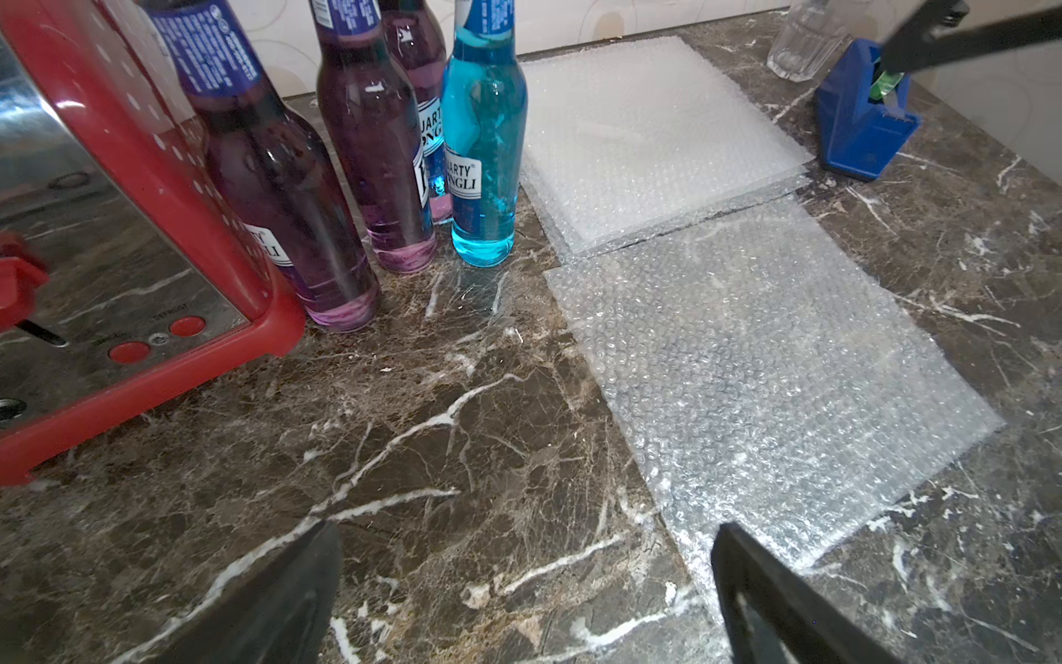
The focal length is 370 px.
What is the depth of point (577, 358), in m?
0.295
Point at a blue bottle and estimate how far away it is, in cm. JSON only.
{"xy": [485, 144], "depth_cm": 22.4}
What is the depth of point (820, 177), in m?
0.426
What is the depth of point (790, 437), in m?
0.283
